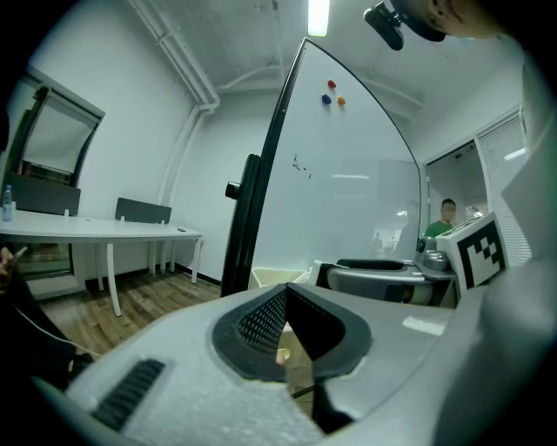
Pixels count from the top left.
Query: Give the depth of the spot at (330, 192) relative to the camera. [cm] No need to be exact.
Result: 26
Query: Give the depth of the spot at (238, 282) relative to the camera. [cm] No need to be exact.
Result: 18
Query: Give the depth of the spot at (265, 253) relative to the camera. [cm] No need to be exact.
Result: 20
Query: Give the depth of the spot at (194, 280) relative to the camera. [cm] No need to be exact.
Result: 163
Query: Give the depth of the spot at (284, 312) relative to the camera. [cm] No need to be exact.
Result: 9
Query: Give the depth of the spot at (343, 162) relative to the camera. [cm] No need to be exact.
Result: 28
